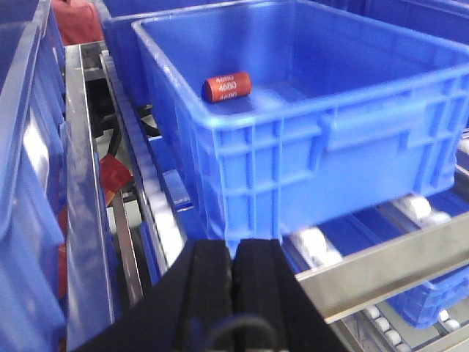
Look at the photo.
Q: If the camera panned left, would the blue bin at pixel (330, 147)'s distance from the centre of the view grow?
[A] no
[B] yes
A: [B]
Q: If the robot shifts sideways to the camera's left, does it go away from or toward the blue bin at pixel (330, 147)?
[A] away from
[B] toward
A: [A]
